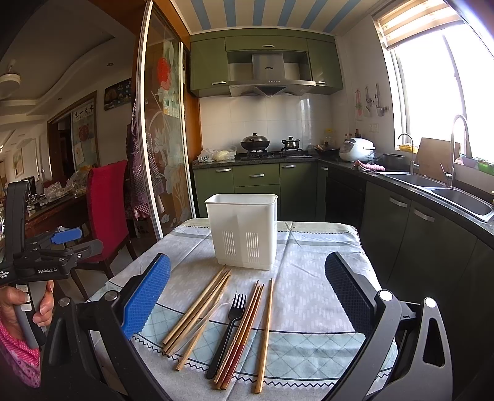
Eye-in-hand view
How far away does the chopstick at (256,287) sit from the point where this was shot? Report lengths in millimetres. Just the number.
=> 347
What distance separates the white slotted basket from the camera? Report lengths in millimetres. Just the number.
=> 370
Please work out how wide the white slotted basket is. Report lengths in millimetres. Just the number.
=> 138
